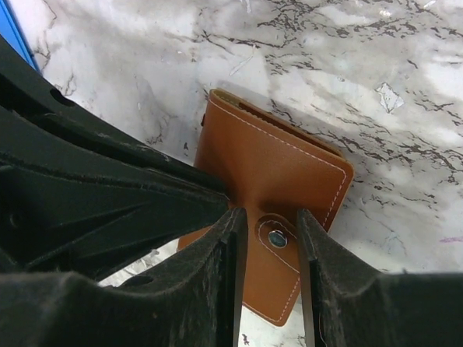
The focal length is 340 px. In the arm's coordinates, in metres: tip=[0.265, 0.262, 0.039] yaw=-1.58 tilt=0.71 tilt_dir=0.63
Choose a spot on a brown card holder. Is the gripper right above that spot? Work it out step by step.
Brown card holder: at (286, 173)
Where the gripper would land: (279, 208)
Gap right in the image ≈ 0.004 m
Gap up in the image ≈ 0.017 m
Image right, in the arm's axes = (cos(yaw), sin(yaw)) = (cos(-1.58), sin(-1.58)) = (-0.009, -1.000)
Image up, in the arm's axes = (-sin(yaw), cos(yaw)) = (1.000, -0.009)
Move = gap right · image right + gap up · image up = 0.004 · (-0.009, -1.000) + 0.017 · (1.000, -0.009) = (0.017, -0.004) m
Goal = tip + move = (0.265, 0.262) + (0.017, -0.004) = (0.282, 0.258) m
Length of the move = √(0.017² + (-0.004)²) = 0.017 m
Lined up (within 0.02 m)? 0.017 < 0.02, so yes
